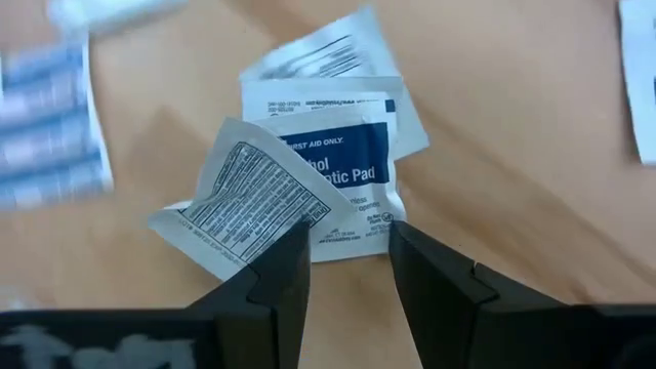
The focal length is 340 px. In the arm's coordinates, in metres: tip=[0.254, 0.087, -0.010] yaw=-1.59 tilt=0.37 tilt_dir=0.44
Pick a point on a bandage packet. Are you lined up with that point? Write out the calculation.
Bandage packet: at (55, 169)
Spot straight below the gripper: (357, 239)
Offset right in the picture ≈ -0.113 m
Offset up in the picture ≈ 0.023 m
Picture right, in the arm's axes = (cos(yaw), sin(yaw)) = (cos(-1.59), sin(-1.59)) = (-0.019, -1.000)
Picture up, in the arm's axes = (-sin(yaw), cos(yaw)) = (1.000, -0.019)
Move = offset right · picture right + offset up · picture up = -0.113 · (-0.019, -1.000) + 0.023 · (1.000, -0.019) = (0.025, 0.113) m
New position = tip + move = (0.254, 0.087) + (0.025, 0.113) = (0.279, 0.200) m
Length of the move = √(0.025² + 0.113²) = 0.116 m
Lined up (within 0.02 m)? 0.116 ≥ 0.02, so no
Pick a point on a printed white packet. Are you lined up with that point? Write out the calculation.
Printed white packet: at (262, 191)
Spot straight below the gripper: (357, 239)
Offset right in the picture ≈ -0.029 m
Offset up in the picture ≈ 0.015 m
Picture right, in the arm's axes = (cos(yaw), sin(yaw)) = (cos(-1.59), sin(-1.59)) = (-0.019, -1.000)
Picture up, in the arm's axes = (-sin(yaw), cos(yaw)) = (1.000, -0.019)
Move = offset right · picture right + offset up · picture up = -0.029 · (-0.019, -1.000) + 0.015 · (1.000, -0.019) = (0.016, 0.029) m
New position = tip + move = (0.254, 0.087) + (0.016, 0.029) = (0.270, 0.116) m
Length of the move = √(0.016² + 0.029²) = 0.033 m
Lined up (within 0.02 m)? 0.033 ≥ 0.02, so no
